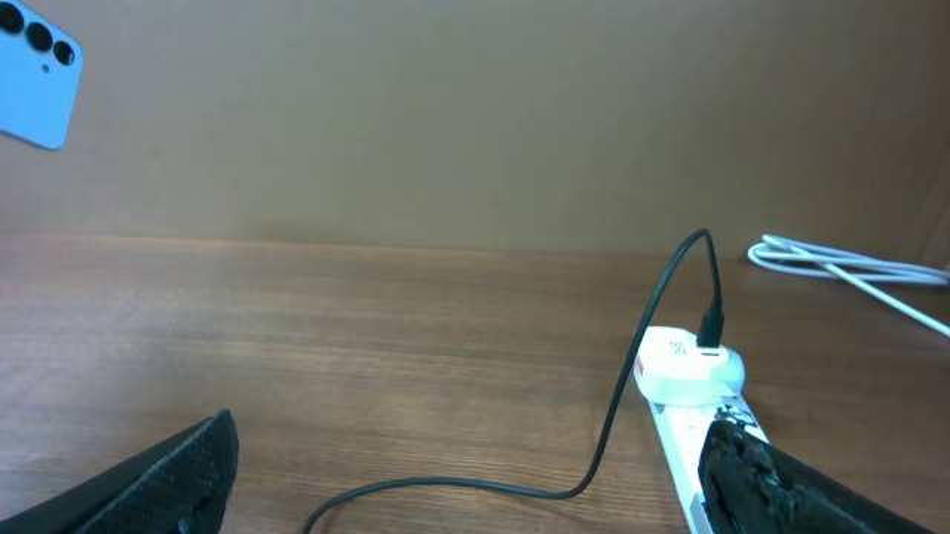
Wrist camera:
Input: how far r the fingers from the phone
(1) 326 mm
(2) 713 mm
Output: 1
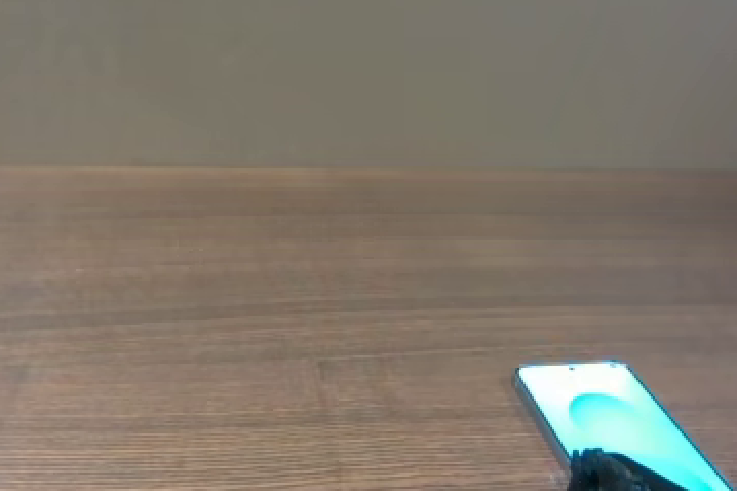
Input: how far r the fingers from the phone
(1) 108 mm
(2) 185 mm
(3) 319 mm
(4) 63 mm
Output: 3
